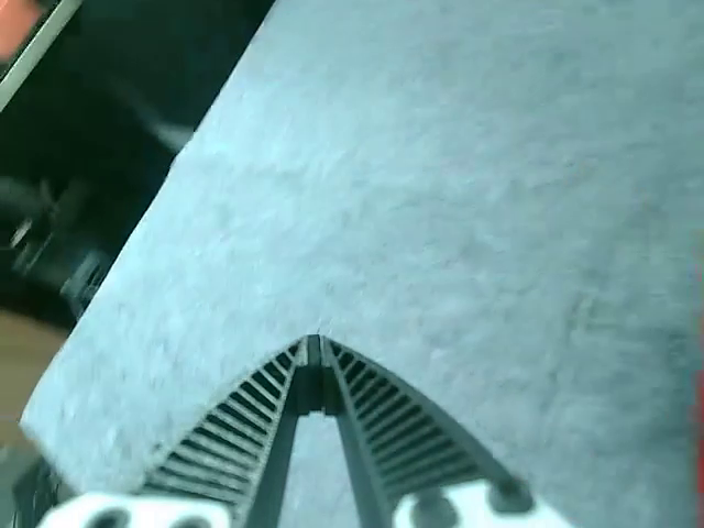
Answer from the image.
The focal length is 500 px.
1. Point (x=414, y=238) further away than point (x=336, y=74)? Reply YES or NO.
NO
2. So how far away from us is point (x=141, y=91) in this picture? (in centimeters) Tell me briefly.
The depth is 100.7 cm.
3. Quick one: how much further out is point (x=424, y=271) than point (x=384, y=387)? (in centimeters) Tell me briefly.
My estimate is 19.5 cm.
4. How far away does point (x=108, y=157) sit from the point where this was shot? (in centimeters) Tell me briefly.
Approximately 118.3 cm.
5. Depth to point (x=438, y=244), please. (in centimeters) Tell me briefly.
Estimated at 30.5 cm.
